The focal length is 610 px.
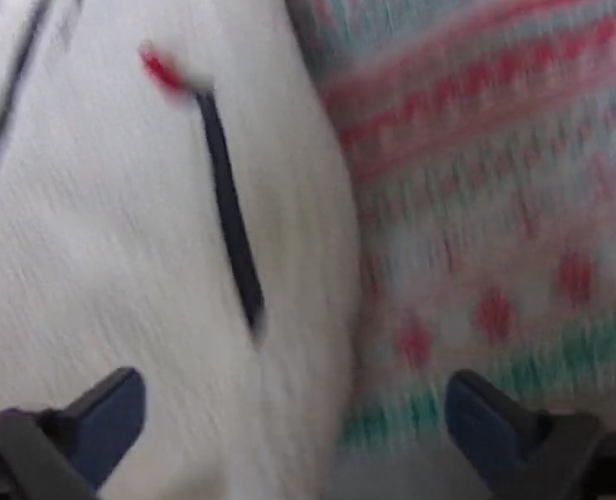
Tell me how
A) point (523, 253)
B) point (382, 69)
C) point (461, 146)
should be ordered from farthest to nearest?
point (382, 69), point (461, 146), point (523, 253)

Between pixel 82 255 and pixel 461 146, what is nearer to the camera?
pixel 461 146

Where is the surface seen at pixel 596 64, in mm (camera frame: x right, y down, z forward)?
(110, -70, 209)

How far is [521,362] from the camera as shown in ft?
0.590

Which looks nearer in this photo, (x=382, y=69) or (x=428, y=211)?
(x=428, y=211)

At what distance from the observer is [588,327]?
0.567 ft

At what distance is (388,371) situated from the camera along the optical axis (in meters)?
0.204

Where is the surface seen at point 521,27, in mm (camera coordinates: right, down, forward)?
(90, -93, 235)

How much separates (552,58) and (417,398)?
14.0 cm

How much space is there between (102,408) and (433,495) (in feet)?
0.364

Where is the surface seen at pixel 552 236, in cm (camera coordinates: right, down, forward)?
(8.1, -0.4, 19.1)

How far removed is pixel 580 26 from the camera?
220 mm

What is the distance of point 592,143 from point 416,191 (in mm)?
68

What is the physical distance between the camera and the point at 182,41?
1.029 ft

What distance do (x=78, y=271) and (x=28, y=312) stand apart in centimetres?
3.0

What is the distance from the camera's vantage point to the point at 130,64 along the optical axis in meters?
0.314

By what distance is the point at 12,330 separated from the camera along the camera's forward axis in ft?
0.816

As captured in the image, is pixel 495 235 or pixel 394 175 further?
pixel 394 175

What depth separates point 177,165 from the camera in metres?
0.279

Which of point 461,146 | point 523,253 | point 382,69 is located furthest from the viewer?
point 382,69

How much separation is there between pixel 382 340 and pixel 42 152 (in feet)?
0.654

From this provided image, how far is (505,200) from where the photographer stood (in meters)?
0.207

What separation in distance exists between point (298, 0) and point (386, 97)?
107 millimetres
